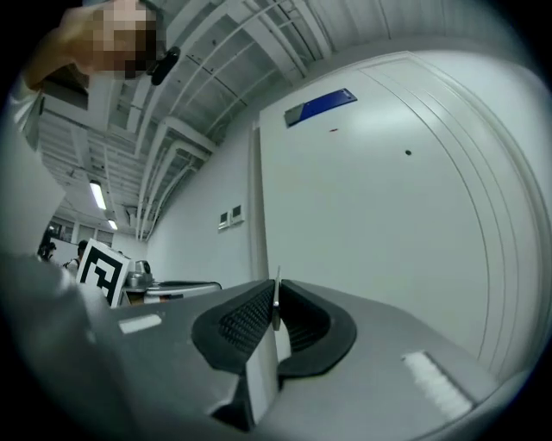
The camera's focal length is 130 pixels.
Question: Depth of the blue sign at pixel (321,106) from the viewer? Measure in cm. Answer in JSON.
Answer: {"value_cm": 39.0}

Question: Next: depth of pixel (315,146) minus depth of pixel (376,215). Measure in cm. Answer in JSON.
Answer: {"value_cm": 11.9}

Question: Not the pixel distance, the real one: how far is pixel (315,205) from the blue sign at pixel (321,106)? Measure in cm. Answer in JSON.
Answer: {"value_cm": 40.1}

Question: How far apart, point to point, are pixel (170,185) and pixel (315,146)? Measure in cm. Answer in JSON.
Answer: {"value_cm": 170.6}

